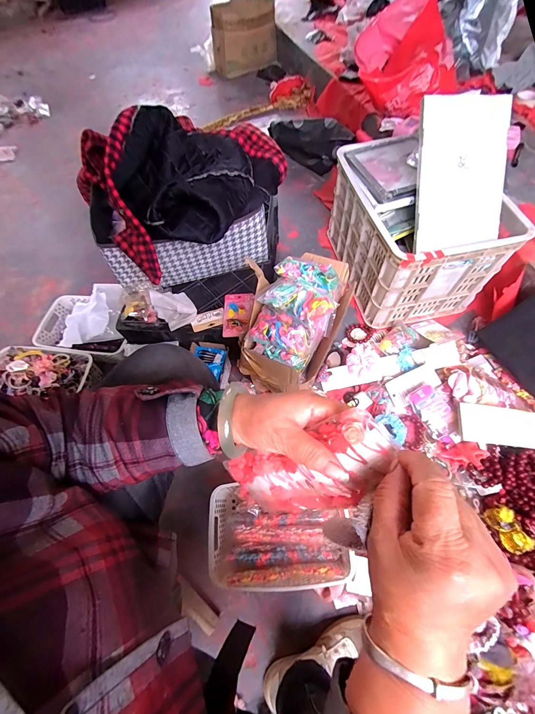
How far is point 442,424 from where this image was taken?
2.436 ft

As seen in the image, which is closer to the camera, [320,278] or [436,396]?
[320,278]

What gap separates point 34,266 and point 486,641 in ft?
5.554

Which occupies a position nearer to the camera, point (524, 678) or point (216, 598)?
point (524, 678)

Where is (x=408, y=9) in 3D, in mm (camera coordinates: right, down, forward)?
(509, -1251, 1050)

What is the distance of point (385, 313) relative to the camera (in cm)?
88.9

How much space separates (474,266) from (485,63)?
1144 millimetres

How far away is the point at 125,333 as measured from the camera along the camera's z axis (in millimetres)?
807

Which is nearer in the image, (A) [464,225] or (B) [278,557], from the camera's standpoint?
(B) [278,557]

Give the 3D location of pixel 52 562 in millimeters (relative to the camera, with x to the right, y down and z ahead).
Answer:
(-143, 136, 194)

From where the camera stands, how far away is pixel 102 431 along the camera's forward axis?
0.284 meters

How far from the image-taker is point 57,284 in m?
1.144

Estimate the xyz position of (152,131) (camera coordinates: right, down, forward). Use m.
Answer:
(-0.225, -0.439, 0.569)

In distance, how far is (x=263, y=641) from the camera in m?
0.617

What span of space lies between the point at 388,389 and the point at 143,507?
2.184 ft

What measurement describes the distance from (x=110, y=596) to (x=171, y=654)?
0.253 feet

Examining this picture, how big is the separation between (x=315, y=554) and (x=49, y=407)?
570 mm

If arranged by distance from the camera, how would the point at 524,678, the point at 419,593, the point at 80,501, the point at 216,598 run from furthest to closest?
the point at 216,598 → the point at 524,678 → the point at 80,501 → the point at 419,593

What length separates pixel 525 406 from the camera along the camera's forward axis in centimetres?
75.8

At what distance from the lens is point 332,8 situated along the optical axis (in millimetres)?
1672

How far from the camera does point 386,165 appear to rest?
0.822 m

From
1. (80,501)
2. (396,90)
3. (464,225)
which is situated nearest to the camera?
(80,501)

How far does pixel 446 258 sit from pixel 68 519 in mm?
831
